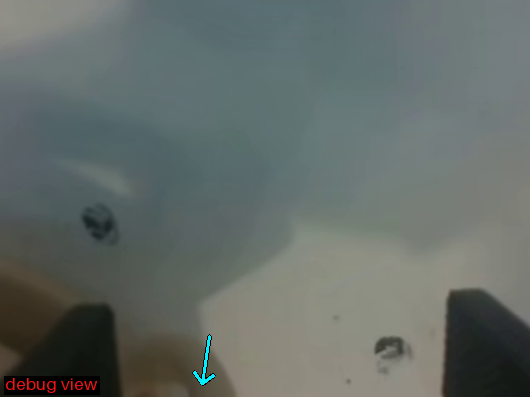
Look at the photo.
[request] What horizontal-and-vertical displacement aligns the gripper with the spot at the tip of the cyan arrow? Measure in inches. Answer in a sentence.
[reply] Aligning the claw with the spot at the tip of the cyan arrow in the end effector's frame takes 0.5 in left and 1.4 in down.
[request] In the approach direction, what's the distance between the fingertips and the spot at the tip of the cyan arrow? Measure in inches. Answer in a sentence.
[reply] Looking down the gripper's axis, the fingertips are behind the spot at the tip of the cyan arrow by 1.2 in.
